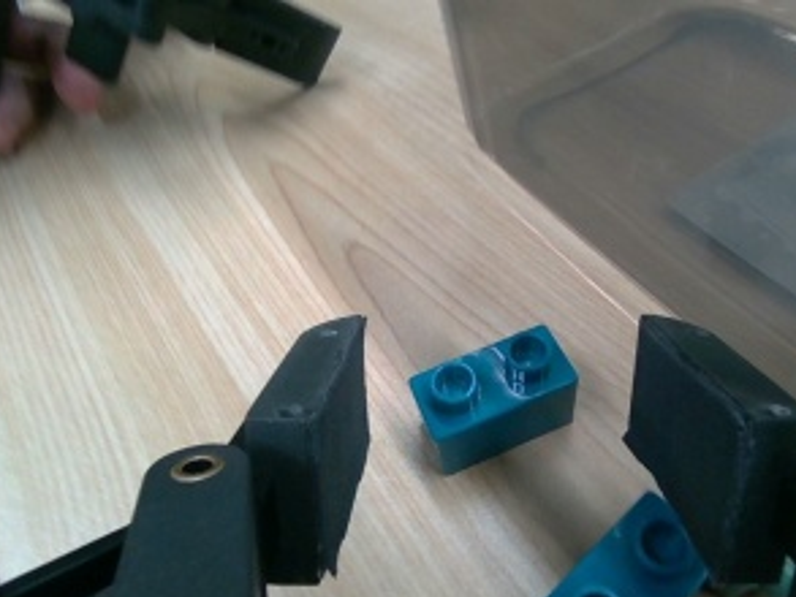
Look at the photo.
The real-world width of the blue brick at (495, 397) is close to 3 cm.
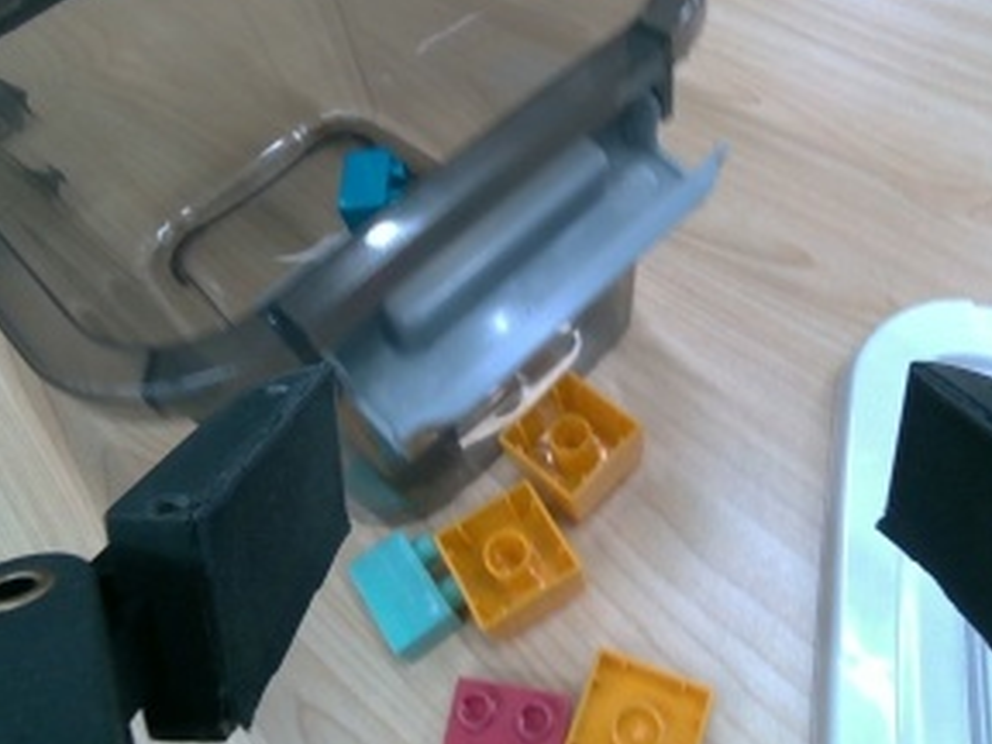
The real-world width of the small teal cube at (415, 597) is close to 2 cm.
